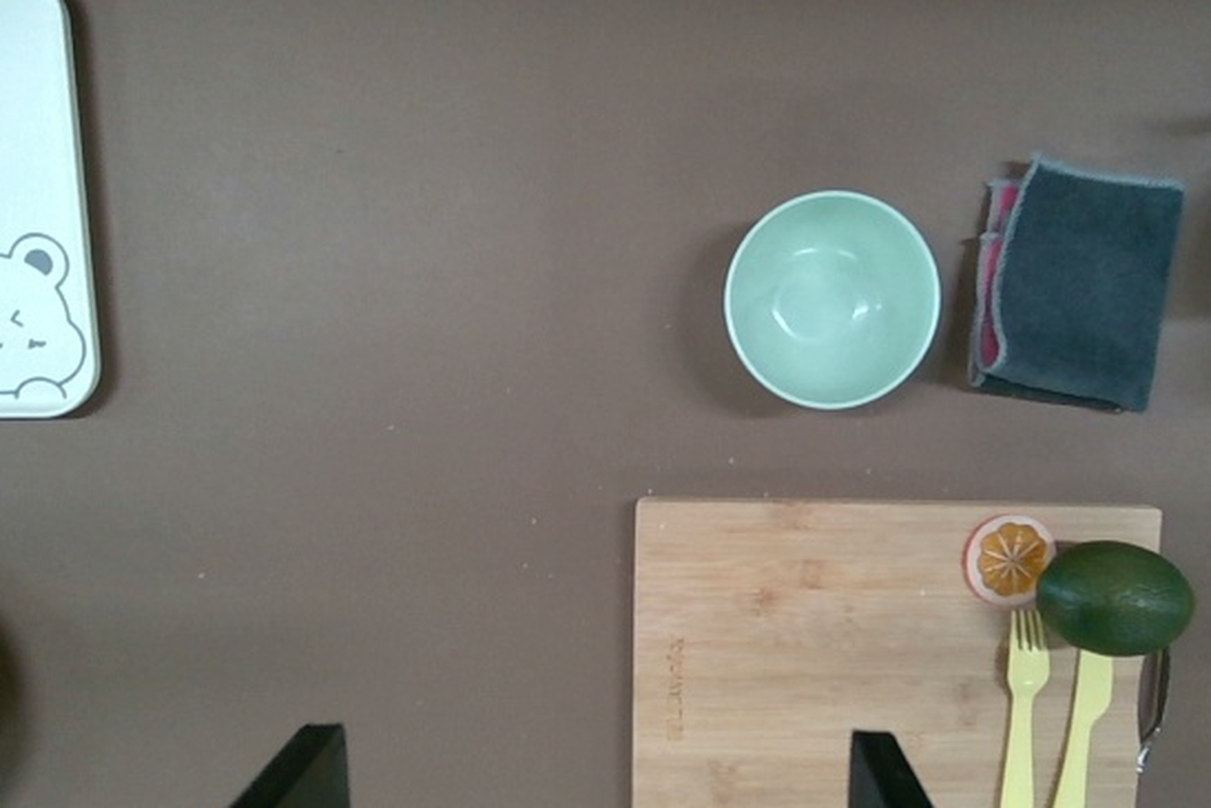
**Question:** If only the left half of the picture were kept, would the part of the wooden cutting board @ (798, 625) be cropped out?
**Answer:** yes

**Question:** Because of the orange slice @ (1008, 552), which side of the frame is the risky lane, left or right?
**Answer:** right

